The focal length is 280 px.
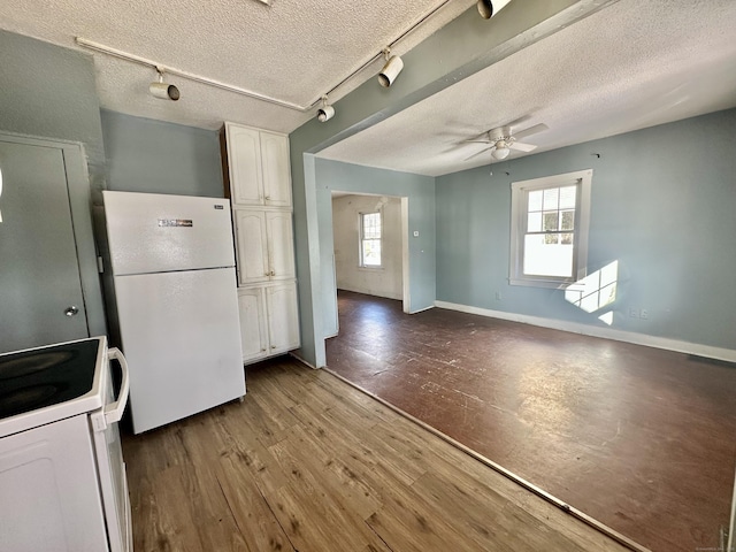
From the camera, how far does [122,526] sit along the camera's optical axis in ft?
3.86

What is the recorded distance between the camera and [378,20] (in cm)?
158

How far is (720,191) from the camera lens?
2.98m

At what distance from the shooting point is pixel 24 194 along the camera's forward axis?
175 centimetres

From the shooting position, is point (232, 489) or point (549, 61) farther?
point (549, 61)

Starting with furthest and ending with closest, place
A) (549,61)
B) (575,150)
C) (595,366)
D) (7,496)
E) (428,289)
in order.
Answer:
(428,289) → (575,150) → (595,366) → (549,61) → (7,496)

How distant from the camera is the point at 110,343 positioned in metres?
2.21

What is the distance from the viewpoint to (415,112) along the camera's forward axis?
2.65m

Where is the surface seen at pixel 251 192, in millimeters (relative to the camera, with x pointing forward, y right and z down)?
(2922, -1199, -857)

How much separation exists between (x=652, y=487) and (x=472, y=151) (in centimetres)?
372

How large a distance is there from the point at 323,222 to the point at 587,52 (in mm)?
3138

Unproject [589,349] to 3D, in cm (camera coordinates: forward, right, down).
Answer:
(348, 271, 89)

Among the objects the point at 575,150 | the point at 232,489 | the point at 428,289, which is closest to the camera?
the point at 232,489

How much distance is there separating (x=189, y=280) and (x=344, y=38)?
1967mm

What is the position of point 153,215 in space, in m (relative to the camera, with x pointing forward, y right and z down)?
(2.01, -1.51, -0.43)

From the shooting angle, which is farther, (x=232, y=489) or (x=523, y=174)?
(x=523, y=174)

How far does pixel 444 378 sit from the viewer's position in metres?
2.87

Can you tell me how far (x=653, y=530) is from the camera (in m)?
1.36

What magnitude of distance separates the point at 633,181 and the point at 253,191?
446 cm

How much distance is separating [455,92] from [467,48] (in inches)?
34.6

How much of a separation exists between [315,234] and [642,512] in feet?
10.0

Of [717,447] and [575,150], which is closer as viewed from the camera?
[717,447]

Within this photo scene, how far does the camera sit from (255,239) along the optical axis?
3.01 metres
